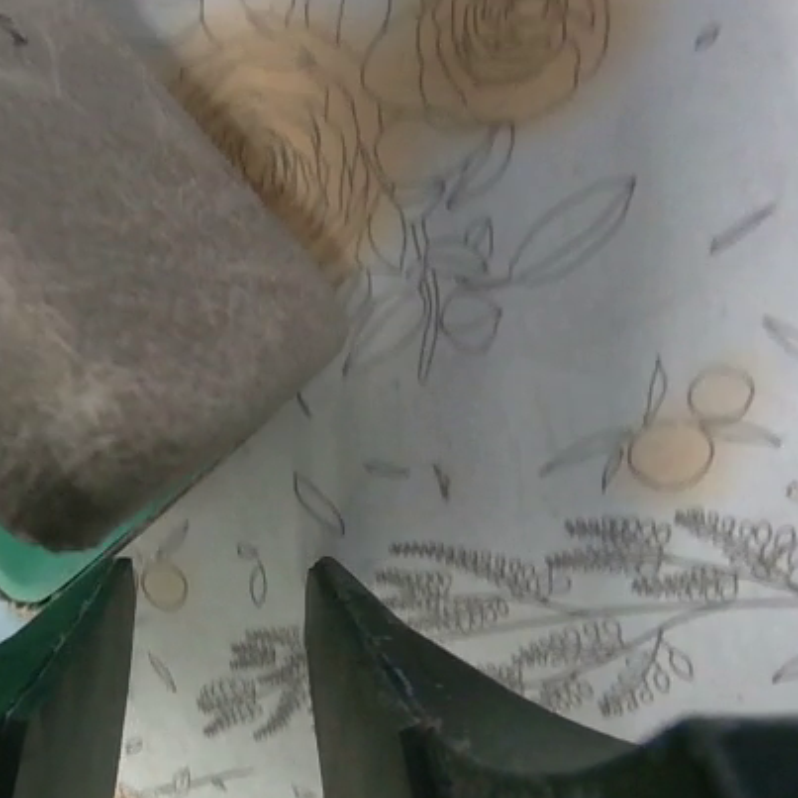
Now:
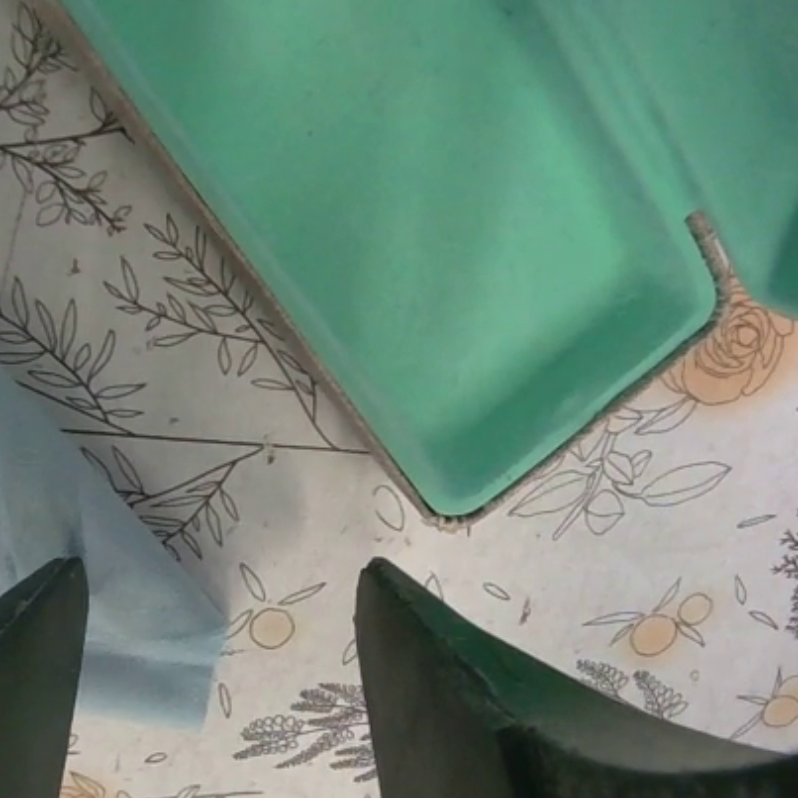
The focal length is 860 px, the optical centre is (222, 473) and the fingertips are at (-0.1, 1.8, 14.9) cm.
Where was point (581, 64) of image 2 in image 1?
out of view
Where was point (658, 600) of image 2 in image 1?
[642, 404]
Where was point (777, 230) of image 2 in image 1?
out of view
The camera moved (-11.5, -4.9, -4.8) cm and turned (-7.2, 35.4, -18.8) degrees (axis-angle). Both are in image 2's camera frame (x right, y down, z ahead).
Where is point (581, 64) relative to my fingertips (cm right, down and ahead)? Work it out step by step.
Match in image 1: out of view, so can't triangulate
Depth by eye ≈ 13.2 cm
Right of the camera ≈ 5.6 cm
Down from the camera ≈ -6.4 cm
From the fingertips = (right, down, depth) - fingertips = (5.6, -6.4, 13.2) - (-0.1, 1.8, 14.9) = (5.7, -8.2, -1.7) cm
If I closed now, would that point be between the fingertips? no
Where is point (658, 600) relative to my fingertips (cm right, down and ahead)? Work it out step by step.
Match in image 1: (642, 404)
Lens distortion: small
Without the rotation = (642, 404) rotated by (7.2, -35.4, 18.8) degrees = (107, 348)
Shift in x = 107 - 658 = -551 px
Pixels from centre = 107 - 222 = -115 px
Depth = (focal length × move right - pixels from centre × move ahead) / shift = (860 × (-11.5) - (-115) × (-4.8)) / (-551) = (-9890 - 552) / (-551) = -10442 / (-551) = 19.0 cm
Right of the camera = (x - centre x) × depth / focal length = (658 - 222) × 19.0 / 860 = 9.6 cm
Down from the camera = (y - centre y) × depth / focal length = (600 - 473) × 19.0 / 860 = 2.8 cm
From the fingertips = (right, down, depth) - fingertips = (9.6, 2.8, 19.0) - (-0.1, 1.8, 14.9) = (9.7, 1.0, 4.1) cm
If I closed now, would that point be between the fingertips? no
